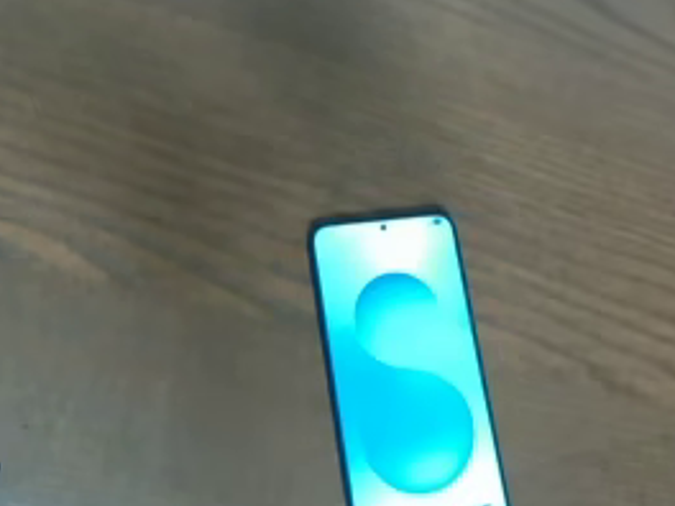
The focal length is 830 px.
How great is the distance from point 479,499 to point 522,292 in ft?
0.343

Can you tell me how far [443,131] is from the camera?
1.438 feet

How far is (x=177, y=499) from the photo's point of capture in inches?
14.35

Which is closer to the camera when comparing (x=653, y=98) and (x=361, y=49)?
(x=361, y=49)

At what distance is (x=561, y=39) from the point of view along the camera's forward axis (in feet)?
1.546

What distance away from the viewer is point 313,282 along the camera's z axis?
0.401 m

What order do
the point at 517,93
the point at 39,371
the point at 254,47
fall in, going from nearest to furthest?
the point at 39,371 < the point at 254,47 < the point at 517,93

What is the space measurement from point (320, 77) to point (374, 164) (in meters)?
0.054

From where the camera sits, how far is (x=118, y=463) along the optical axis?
14.26 inches

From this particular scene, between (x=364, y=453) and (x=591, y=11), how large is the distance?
291 mm

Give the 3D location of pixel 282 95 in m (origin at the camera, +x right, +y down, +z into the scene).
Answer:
(-0.028, -0.080, 0.421)

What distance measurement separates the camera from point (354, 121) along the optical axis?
0.427 metres

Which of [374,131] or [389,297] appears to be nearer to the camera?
[389,297]

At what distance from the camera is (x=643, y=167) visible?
1.523 ft

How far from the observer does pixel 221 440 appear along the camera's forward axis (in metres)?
0.374

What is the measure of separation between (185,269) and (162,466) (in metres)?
0.087

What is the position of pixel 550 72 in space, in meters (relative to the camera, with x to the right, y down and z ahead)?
(0.122, -0.103, 0.464)

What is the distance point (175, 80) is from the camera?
0.408 meters

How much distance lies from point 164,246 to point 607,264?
0.758 feet

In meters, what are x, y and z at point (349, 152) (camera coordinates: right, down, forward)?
(0.006, -0.052, 0.422)

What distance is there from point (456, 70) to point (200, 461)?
0.790 feet

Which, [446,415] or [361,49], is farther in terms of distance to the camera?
[361,49]

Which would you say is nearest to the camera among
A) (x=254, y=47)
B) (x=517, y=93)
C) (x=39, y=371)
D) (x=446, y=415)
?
(x=39, y=371)
